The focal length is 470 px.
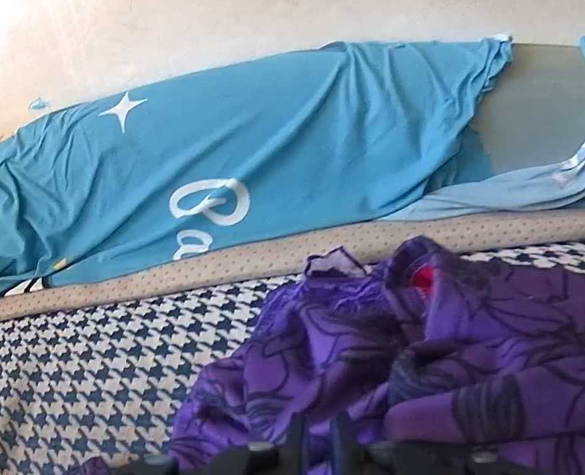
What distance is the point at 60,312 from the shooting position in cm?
43.2

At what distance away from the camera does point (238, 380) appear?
234 millimetres

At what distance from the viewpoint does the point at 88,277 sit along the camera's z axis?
437mm

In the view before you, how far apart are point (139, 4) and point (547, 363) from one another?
49.0 centimetres

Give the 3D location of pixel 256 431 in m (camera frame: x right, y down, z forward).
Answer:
(-0.018, 0.091, 0.207)

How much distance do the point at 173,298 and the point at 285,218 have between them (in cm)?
12.4

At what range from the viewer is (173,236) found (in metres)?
0.435

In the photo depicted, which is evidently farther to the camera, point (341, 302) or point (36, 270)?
point (36, 270)

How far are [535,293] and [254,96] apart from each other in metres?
0.284

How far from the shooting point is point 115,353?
14.13 inches

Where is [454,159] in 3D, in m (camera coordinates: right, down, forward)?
(0.142, -0.073, 0.393)

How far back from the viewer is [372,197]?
1.352ft

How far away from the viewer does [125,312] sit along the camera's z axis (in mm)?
407

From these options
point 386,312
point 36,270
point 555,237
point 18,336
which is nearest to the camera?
point 386,312

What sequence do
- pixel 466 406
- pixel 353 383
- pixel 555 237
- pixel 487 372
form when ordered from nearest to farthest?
1. pixel 466 406
2. pixel 487 372
3. pixel 353 383
4. pixel 555 237

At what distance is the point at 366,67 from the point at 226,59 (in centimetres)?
15.7

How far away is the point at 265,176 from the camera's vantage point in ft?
1.370

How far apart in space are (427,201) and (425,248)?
0.152 metres

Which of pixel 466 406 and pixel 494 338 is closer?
pixel 466 406

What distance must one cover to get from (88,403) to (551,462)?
0.317 m

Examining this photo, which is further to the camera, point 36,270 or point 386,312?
point 36,270

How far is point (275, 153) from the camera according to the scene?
409 millimetres

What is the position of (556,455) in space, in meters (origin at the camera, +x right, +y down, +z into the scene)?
(0.099, 0.078, 0.139)
